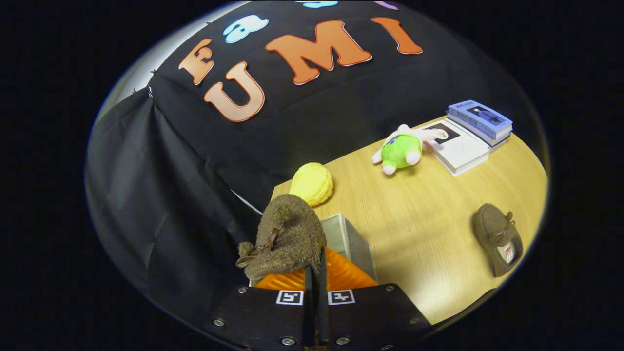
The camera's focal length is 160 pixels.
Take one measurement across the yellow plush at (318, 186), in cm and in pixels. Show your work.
Physical span ~ 14.3 cm
Edges: (295, 173), (332, 194)
Apparent span = sqrt((332 - 295)**2 + (194 - 173)**2) = 43 px
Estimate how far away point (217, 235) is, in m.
0.68
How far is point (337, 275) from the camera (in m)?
0.09
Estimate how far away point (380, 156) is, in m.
0.49
